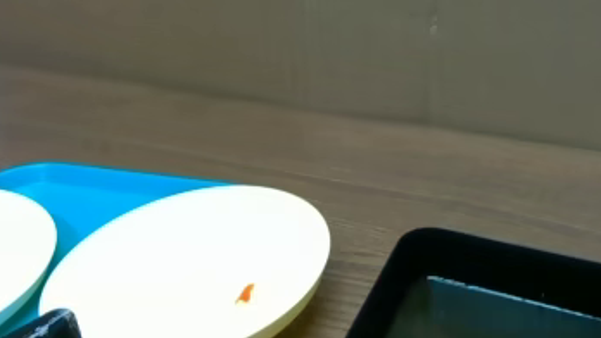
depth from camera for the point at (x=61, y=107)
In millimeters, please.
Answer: Approx. 734 millimeters.
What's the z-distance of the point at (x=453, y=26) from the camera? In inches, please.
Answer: Approx. 22.6 inches.
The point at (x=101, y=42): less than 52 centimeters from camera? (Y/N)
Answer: N.
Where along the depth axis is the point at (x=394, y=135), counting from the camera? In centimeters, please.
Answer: Approx. 62.3 centimeters.
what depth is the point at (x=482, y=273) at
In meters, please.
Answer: Approx. 0.368 meters.
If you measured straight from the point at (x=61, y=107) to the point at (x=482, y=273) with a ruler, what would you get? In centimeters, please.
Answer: Approx. 57.9 centimeters.
